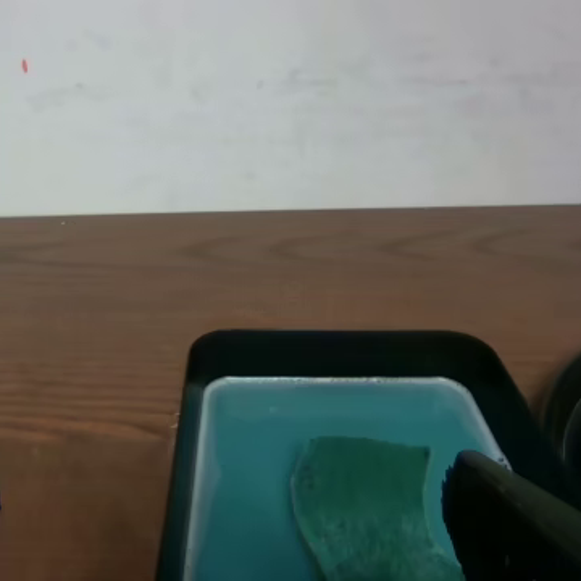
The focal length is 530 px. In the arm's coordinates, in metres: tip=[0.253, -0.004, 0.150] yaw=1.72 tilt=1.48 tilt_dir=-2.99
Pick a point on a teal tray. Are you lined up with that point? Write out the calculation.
Teal tray: at (242, 483)
Spot straight below the gripper: below the picture
Offset right in the picture ≈ 0.009 m
Offset up in the picture ≈ 0.124 m
Picture right, in the arm's axes = (cos(yaw), sin(yaw)) = (cos(1.72), sin(1.72)) = (-0.149, 0.989)
Picture up, in the arm's axes = (-sin(yaw), cos(yaw)) = (-0.989, -0.149)
Move = offset right × picture right + offset up × picture up = 0.009 × (-0.149, 0.989) + 0.124 × (-0.989, -0.149) = (-0.124, -0.010) m
Target = tip + move = (0.253, -0.004) + (-0.124, -0.010) = (0.129, -0.014) m
Distance to move = √((-0.124)² + (-0.010)²) = 0.124 m
Lined up (within 0.02 m)? 0.124 ≥ 0.02, so no
